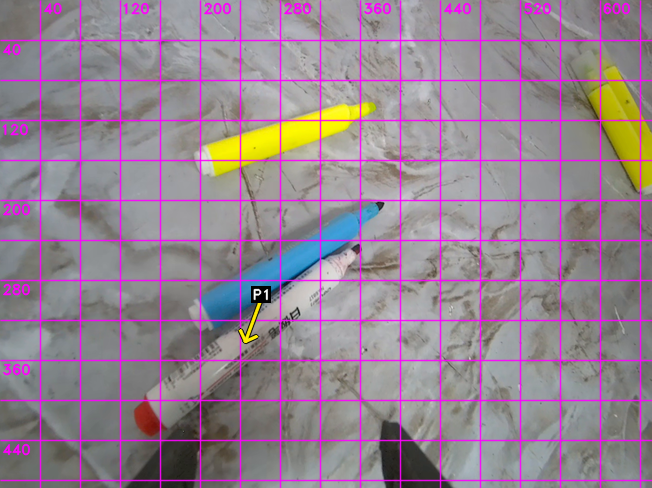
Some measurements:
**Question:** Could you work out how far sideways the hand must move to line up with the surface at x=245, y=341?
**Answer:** Relative to the jaws, the side-to-side position of the surface at x=245, y=341 is 0.7in to the left.

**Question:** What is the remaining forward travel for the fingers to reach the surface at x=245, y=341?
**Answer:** Along the tool axis, the surface at x=245, y=341 sits beyond the tool tip by 1.9in.

